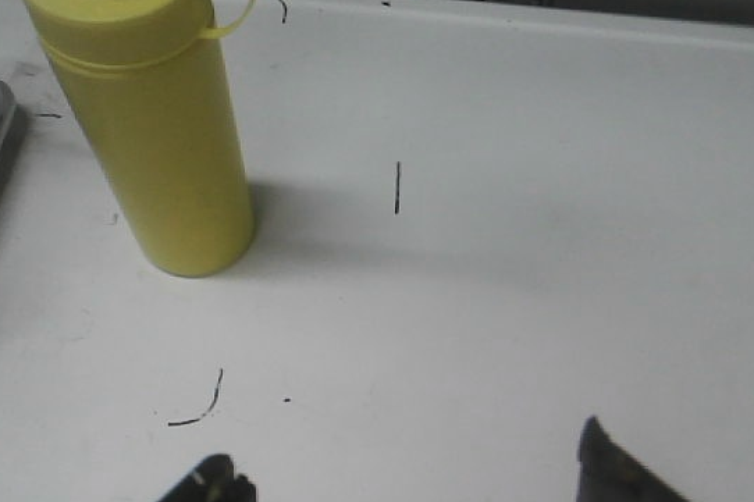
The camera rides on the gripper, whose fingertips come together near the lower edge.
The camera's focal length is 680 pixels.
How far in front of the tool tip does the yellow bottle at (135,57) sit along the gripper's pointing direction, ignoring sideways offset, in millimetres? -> Still 153mm.
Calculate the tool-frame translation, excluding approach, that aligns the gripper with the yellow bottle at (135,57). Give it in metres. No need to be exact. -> Go 0.09m left and 0.07m up.
